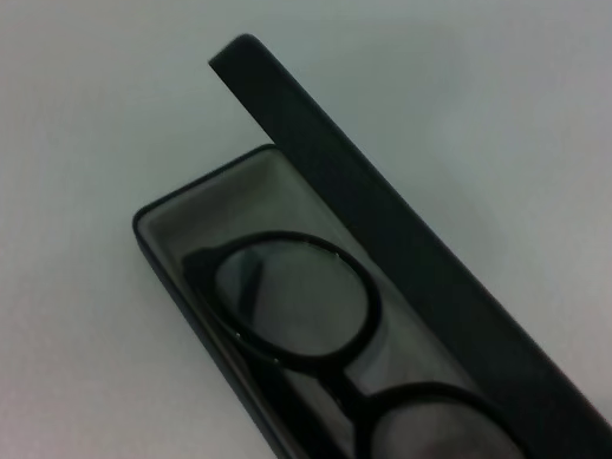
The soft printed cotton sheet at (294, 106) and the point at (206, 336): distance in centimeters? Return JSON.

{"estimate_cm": null}

